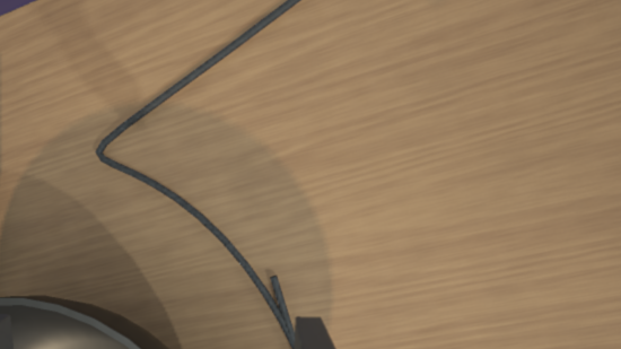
- Give the straight-line distance between the spot at pixel (417, 165) and the tool tip.
A: 3 inches
B: 5 inches
C: 9 inches
- B
- My fingers need to get to the spot at pixel (407, 121). Left or right, up or down, forward or back, by how much each?
A: left by 4 inches, down by 3 inches and forward by 3 inches
B: right by 4 inches, up by 3 inches and forward by 3 inches
C: right by 4 inches, down by 3 inches and forward by 3 inches
D: left by 4 inches, up by 3 inches and forward by 3 inches
- B
- left shift needed to align gripper with the spot at pixel (262, 300)?
A: Yes
B: No
- B
- Does the TCP fall short of the spot at pixel (262, 300) after 7 inches along its heading?
A: No
B: Yes
- A
